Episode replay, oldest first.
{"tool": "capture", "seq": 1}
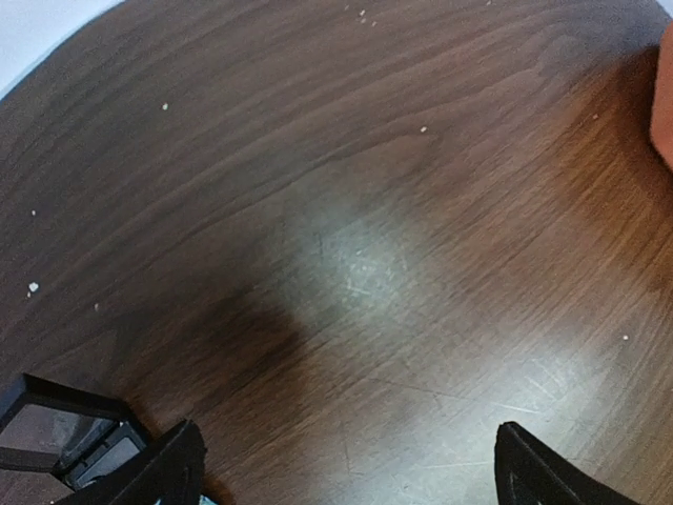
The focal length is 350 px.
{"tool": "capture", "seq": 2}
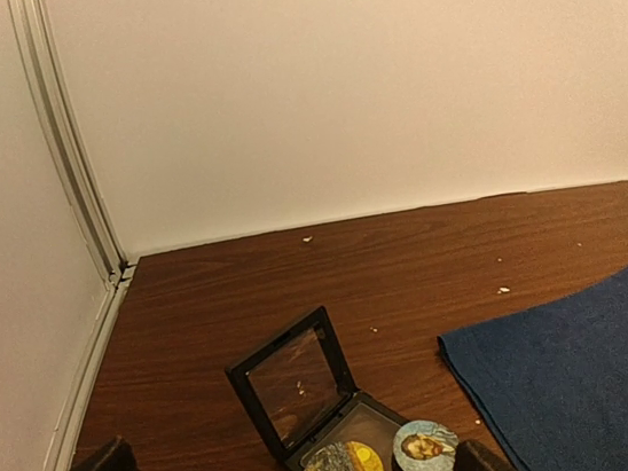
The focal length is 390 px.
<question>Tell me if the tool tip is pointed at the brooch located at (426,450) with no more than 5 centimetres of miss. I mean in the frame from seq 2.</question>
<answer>No.</answer>
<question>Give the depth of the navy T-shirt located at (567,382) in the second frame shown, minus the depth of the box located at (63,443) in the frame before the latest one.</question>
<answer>6.8 centimetres.</answer>
